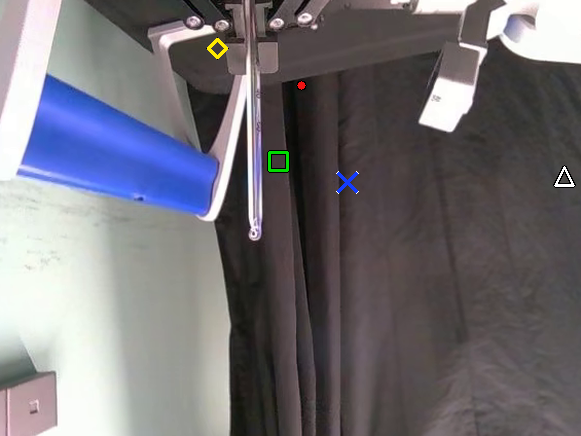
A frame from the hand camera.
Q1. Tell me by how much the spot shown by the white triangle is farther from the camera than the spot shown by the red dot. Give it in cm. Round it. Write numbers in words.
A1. Nineteen centimetres

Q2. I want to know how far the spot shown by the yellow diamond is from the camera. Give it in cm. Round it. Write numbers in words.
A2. Sixty-two centimetres

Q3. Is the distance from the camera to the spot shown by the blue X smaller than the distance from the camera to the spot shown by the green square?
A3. No

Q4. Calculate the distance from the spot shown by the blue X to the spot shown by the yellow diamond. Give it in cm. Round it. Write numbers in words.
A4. Fifty-seven centimetres

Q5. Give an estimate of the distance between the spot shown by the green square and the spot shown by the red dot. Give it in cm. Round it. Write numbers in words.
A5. Twenty-four centimetres

